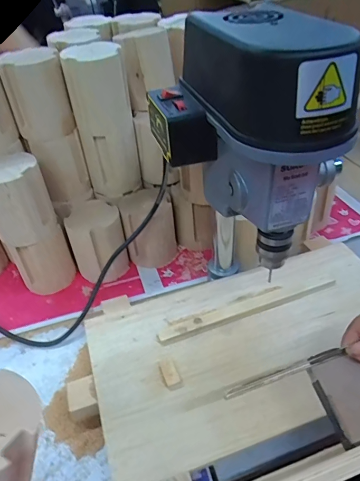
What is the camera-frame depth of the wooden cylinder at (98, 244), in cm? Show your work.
Edges: (87, 200), (112, 282)
Physical span across the line of sight ≈ 12.7 cm
Span in pixels = √((112 - 87)² + (282 - 200)²) = 86 px
Focal length ≈ 380 px
Depth = focal length · physical span / span in pixels = 380 · 12.7 / 86 = 56.1 cm
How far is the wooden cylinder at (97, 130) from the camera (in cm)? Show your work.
Edges: (89, 43), (116, 198)
Physical span across the line of sight ≈ 22.5 cm
Span in pixels = √((116 - 89)² + (198 - 43)²) = 157 px
Depth = focal length · physical span / span in pixels = 380 · 22.5 / 157 = 54.5 cm
